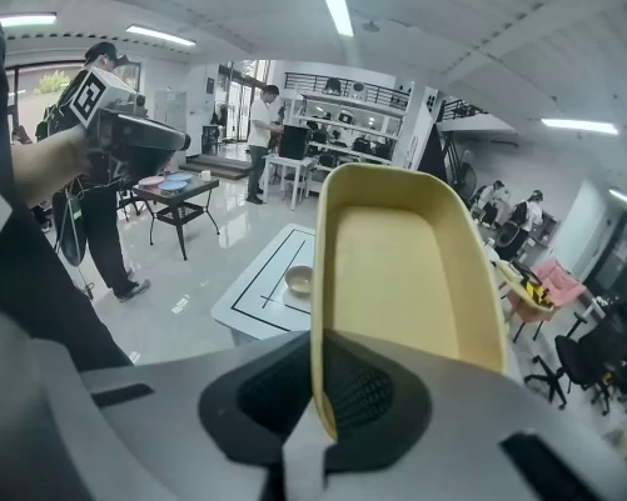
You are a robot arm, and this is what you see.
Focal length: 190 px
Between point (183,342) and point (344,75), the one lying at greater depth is point (344,75).
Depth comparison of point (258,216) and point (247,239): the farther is point (258,216).
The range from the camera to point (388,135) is 2.66 m.
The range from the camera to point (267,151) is 2.64 m.
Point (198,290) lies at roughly 1.44 m from the camera.
